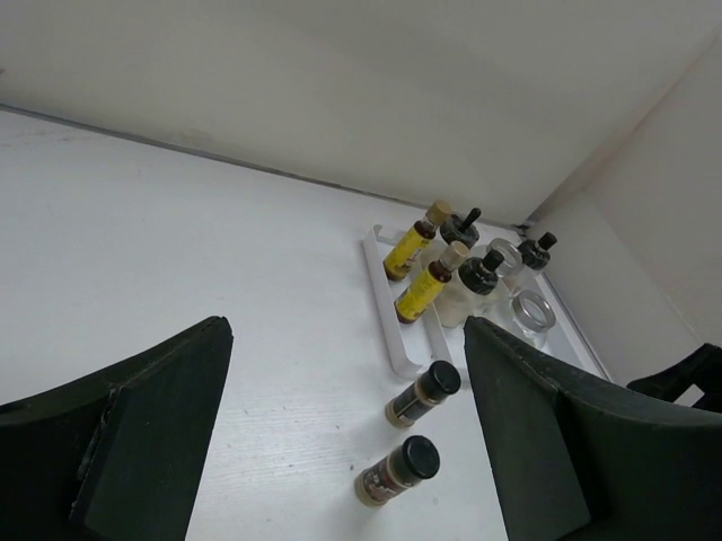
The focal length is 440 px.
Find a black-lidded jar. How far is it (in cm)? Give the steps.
Pixel: (412, 462)
Edges: (385, 457), (407, 487)
Apparent span = √((407 − 385)² + (487 − 457)²) = 37 px
Actual span ≈ 3.4 cm
Depth = focal length × actual span / apparent span = 440 × 3.4 / 37 = 40.4 cm
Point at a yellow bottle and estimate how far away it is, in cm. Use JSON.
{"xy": [399, 262], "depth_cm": 69.0}
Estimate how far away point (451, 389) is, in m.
0.483
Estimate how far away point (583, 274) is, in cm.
97.4
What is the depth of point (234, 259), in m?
0.593
